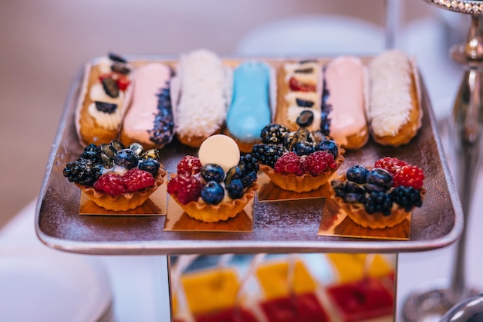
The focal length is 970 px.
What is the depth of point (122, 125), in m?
0.77
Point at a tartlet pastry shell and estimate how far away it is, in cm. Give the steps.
Position in the image: (217, 208)
Edges: (187, 213), (254, 196)
Span in pixels = √((254 − 187)² + (213 − 196)²) = 69 px
Real span ≈ 4.7 cm
Distance from the camera = focal length × real span ÷ span in pixels = 970 × 4.7 ÷ 69 = 66.1 cm
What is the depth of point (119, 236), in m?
0.65
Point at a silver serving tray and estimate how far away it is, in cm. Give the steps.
Position in the image: (266, 217)
Edges: (38, 208), (457, 201)
Span in pixels = √((457 − 38)² + (208 − 201)²) = 419 px
Real span ≈ 28.4 cm
Distance from the camera = focal length × real span ÷ span in pixels = 970 × 28.4 ÷ 419 = 65.7 cm
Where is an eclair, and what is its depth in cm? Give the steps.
Position in the image: (200, 96)
Edges: (194, 147), (206, 50)
Span in pixels = √((206 − 194)² + (147 − 50)²) = 98 px
Real span ≈ 7.9 cm
Distance from the camera = focal length × real span ÷ span in pixels = 970 × 7.9 ÷ 98 = 78.2 cm
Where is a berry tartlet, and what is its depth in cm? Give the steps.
Position in the image: (116, 174)
Edges: (63, 172), (163, 176)
Span in pixels = √((163 − 63)² + (176 − 172)²) = 100 px
Real span ≈ 7.0 cm
Distance from the camera = focal length × real span ÷ span in pixels = 970 × 7.0 ÷ 100 = 67.9 cm
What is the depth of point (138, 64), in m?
0.86
